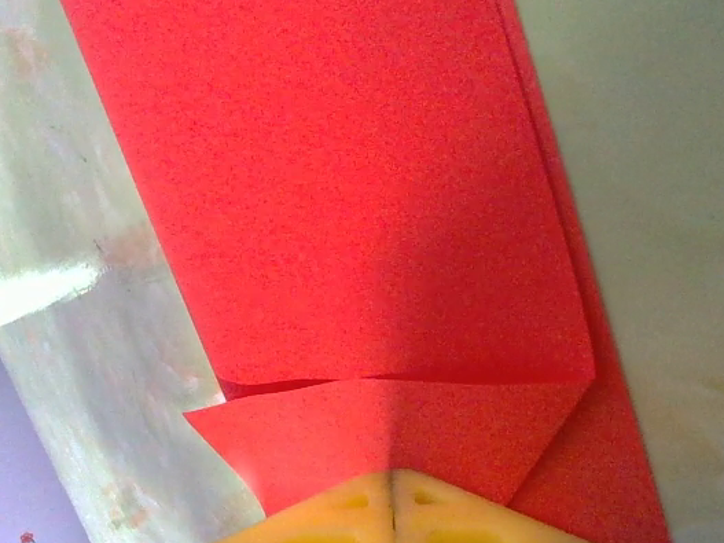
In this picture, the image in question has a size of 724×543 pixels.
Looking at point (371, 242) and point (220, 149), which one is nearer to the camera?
point (371, 242)

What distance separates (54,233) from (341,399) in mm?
163

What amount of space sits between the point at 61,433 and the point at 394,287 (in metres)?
0.43

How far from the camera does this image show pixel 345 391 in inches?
3.70

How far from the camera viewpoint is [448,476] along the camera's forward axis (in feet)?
0.27

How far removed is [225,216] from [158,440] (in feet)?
0.44

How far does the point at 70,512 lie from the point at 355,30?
28.91 inches

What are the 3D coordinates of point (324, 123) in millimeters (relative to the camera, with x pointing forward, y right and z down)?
(76, -5, -21)

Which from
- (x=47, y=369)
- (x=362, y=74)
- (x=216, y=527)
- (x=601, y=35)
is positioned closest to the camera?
(x=601, y=35)

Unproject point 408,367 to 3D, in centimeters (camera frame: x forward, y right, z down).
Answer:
(8.0, 0.7, 1.5)

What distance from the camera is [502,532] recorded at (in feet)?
0.22

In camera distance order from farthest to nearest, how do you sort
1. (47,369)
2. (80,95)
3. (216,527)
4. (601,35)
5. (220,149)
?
(47,369) > (216,527) > (80,95) > (220,149) > (601,35)

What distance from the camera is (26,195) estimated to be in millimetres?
216

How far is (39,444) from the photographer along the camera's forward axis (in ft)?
2.03

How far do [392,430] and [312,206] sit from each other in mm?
39

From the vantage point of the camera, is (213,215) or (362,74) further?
(213,215)

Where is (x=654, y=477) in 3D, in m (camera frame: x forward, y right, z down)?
(0.056, 0.032, 0.023)

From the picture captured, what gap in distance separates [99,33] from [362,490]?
0.11 metres

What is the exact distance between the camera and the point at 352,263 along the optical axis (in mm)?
82

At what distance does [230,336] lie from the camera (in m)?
0.12

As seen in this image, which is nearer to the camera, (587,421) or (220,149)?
(587,421)

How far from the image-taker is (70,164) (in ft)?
0.53

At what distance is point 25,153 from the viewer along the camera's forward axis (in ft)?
0.64
